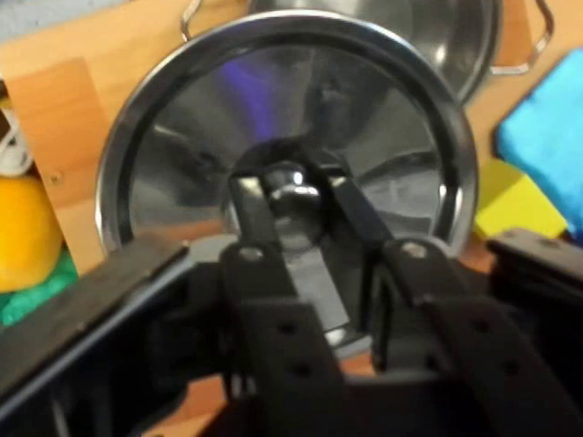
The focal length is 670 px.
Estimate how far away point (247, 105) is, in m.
0.173
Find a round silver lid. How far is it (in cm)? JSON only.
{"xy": [303, 74], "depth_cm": 17.2}
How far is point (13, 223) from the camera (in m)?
0.339
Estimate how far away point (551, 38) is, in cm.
29.6
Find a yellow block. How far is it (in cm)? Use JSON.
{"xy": [515, 205], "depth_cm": 27.8}
